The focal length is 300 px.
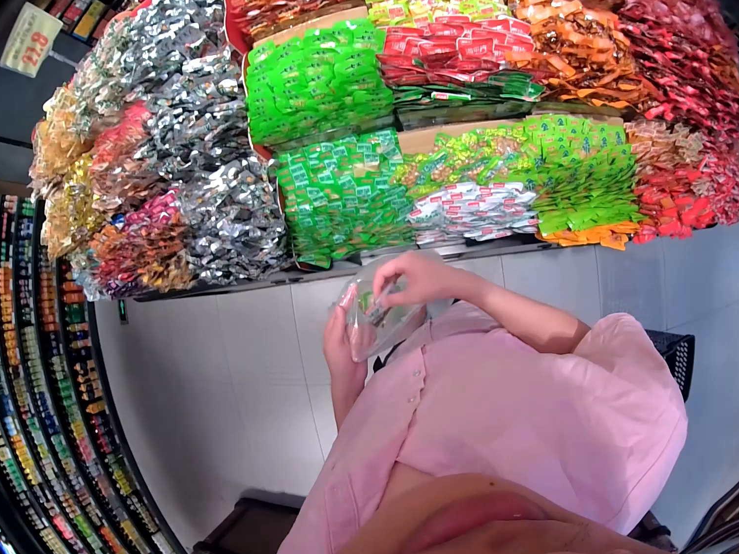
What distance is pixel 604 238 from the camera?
0.594m

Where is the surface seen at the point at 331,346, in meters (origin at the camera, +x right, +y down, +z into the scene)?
(-0.059, 0.105, 0.451)

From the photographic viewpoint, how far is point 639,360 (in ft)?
0.578

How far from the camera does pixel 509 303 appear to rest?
0.418m

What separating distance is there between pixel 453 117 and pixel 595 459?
0.655 metres

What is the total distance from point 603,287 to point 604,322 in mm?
1716

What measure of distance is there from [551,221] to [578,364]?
489mm

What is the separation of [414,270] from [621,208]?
22.83 inches

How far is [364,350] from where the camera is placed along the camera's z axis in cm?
47.4

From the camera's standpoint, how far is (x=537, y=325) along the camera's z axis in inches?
15.64

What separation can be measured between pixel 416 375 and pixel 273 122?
1.757 ft

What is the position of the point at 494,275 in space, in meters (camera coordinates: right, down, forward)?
(0.736, -0.014, 1.675)

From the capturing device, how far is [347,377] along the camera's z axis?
0.460 meters

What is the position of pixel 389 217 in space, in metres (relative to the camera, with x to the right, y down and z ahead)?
(0.044, -0.132, 0.663)

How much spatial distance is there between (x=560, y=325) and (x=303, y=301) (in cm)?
169.3

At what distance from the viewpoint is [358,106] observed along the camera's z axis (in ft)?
1.679

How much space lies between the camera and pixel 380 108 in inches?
20.22

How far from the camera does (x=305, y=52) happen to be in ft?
1.509
